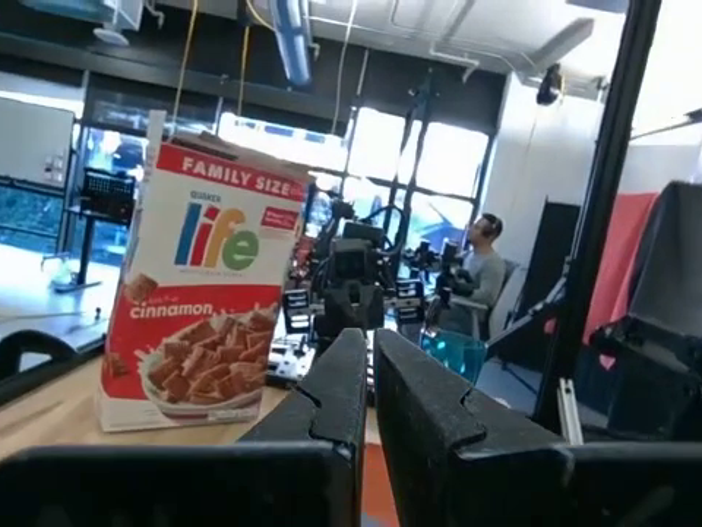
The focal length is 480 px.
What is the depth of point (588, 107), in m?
4.613
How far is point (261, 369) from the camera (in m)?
0.620
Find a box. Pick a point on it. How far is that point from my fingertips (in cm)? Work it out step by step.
Where the fingertips would meet: at (368, 350), depth ≈ 11.0 cm
Box: at (218, 211), depth ≈ 52.4 cm
Ahead = object depth − fingertip depth = 52.4 − 11.0 = 41.4 cm
Right of the fingertips ≈ -12.7 cm
Down from the fingertips ≈ -8.1 cm
Total distance = √(ahead² + right² + down²) = √(41.4² + (-12.7)² + (-8.1)²) = 44.1 cm
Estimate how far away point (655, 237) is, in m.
2.774
